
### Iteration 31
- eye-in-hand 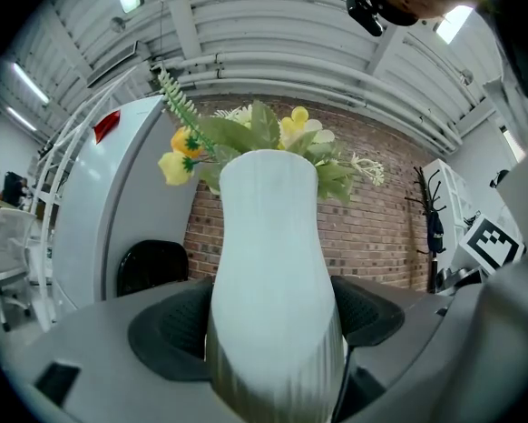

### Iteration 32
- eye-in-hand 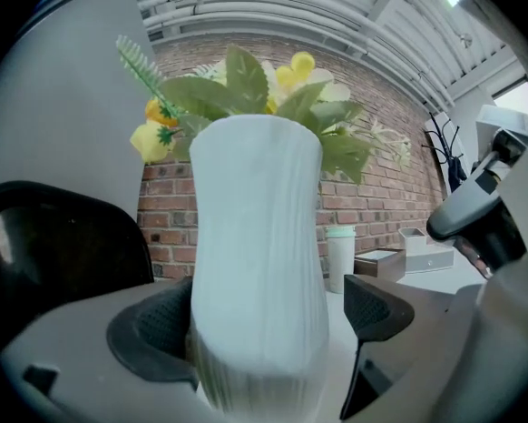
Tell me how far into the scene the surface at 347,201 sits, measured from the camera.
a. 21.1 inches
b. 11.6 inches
a
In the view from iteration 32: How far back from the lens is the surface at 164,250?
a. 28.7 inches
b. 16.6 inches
b
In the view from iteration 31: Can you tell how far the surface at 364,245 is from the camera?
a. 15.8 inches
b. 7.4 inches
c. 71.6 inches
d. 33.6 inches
d
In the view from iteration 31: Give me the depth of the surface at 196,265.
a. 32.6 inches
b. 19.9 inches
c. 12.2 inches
a
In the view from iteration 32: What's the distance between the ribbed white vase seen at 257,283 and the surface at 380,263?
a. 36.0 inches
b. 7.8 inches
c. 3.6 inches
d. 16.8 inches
d
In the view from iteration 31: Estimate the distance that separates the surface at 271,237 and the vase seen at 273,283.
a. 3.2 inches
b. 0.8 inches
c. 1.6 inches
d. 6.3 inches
b
